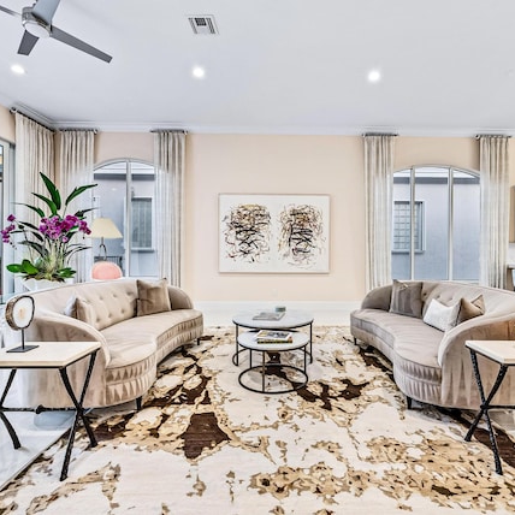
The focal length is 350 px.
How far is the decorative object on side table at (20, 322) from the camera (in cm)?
200.8
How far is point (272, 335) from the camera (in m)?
3.076
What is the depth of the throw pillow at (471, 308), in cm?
273.6
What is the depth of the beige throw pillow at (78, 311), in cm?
277.1
